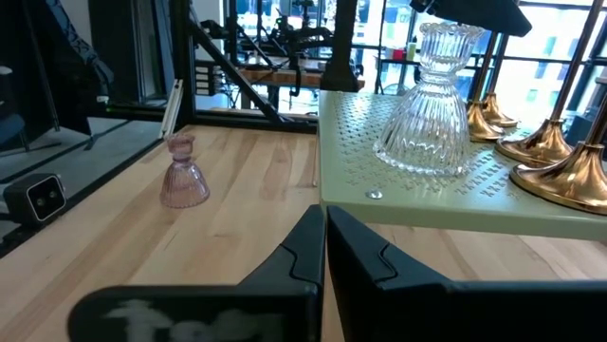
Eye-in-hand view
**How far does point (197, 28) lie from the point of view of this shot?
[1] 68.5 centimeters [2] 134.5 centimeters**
[1] 68.5 centimeters

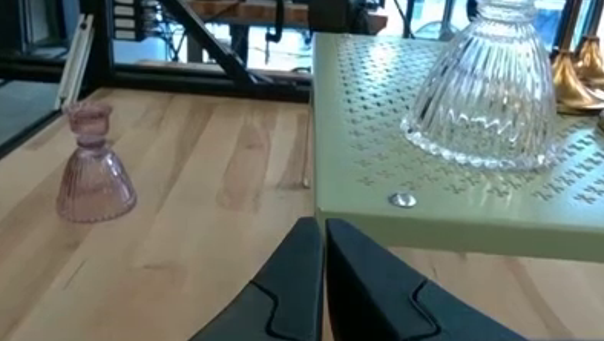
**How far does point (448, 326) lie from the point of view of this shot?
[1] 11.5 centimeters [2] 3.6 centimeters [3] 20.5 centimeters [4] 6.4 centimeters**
[4] 6.4 centimeters

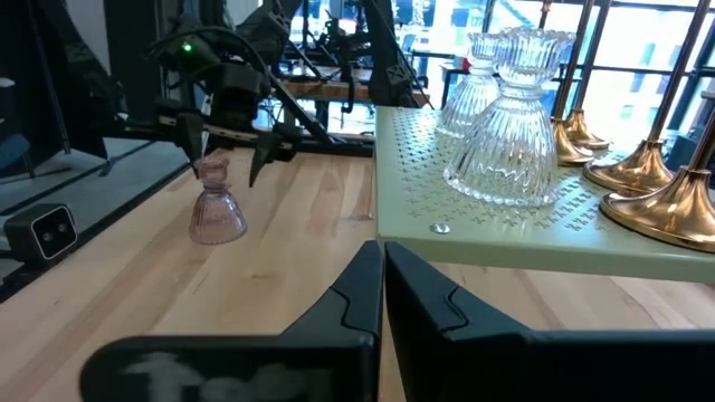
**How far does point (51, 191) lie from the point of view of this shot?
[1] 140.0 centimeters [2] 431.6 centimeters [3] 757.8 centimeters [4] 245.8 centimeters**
[4] 245.8 centimeters

